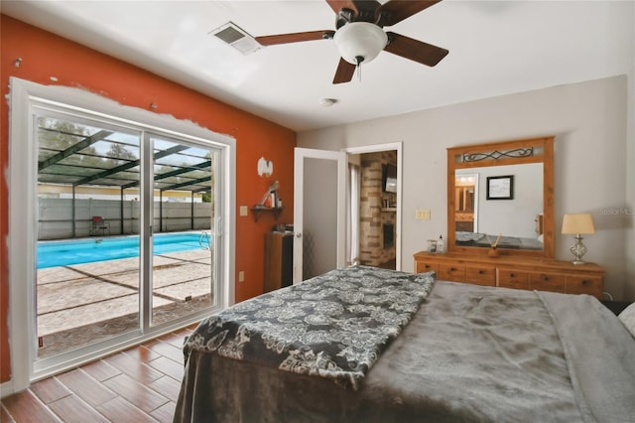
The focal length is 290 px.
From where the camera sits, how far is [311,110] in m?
3.60

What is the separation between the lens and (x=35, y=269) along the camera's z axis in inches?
80.0

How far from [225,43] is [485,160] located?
2.81 meters

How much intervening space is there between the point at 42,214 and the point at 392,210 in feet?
17.6

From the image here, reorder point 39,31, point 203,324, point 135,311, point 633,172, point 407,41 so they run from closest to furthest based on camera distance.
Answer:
point 203,324 → point 407,41 → point 39,31 → point 633,172 → point 135,311

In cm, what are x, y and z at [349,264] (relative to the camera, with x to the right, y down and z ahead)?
(47, 78, 423)

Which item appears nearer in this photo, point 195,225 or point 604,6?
point 604,6

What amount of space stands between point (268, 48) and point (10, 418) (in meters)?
2.88

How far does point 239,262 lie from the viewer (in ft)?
11.7

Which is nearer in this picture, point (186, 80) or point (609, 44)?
point (609, 44)

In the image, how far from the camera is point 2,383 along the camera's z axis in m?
1.83

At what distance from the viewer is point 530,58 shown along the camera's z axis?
2332mm

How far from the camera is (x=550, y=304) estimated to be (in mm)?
1543

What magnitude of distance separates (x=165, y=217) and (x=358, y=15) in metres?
2.59

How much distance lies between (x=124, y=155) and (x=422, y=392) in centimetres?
293

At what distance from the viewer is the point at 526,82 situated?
2.78 meters

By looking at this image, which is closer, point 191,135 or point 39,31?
point 39,31

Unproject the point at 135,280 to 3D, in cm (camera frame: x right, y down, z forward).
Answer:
(-225, 85, 357)

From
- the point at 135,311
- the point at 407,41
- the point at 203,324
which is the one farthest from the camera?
the point at 135,311

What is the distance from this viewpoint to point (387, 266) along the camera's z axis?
5953 mm

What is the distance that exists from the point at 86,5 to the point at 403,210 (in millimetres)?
3377

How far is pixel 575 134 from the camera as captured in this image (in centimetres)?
276

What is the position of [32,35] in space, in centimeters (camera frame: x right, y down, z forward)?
(-192, -119, 195)
